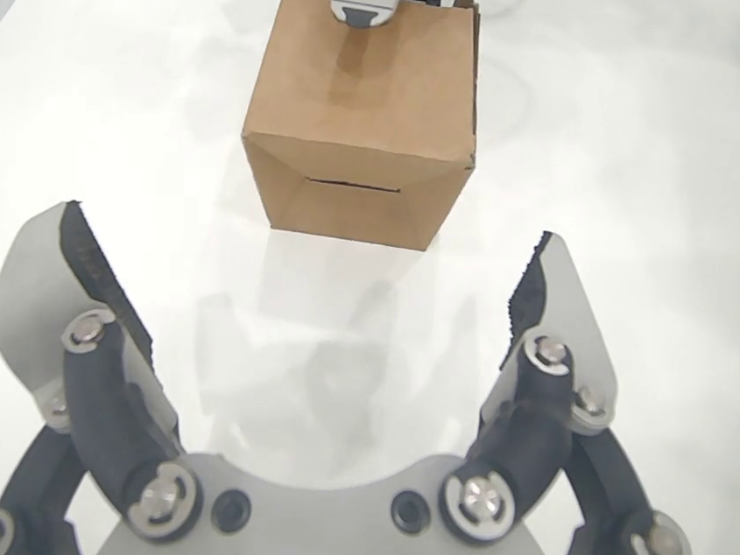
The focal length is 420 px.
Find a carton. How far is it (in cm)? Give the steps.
Pixel: (367, 115)
Opposite edges: (250, 103), (475, 117)
Size in the image = sqrt((475 - 250)^2 + (117 - 103)^2) = 225 px
Physical size: about 8.2 cm
Distance = focal length * physical size / size in the image = 420 * 8.2 / 225 = 15.3 cm
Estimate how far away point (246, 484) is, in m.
0.060
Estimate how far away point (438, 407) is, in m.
0.180
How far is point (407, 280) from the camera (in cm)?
20.5
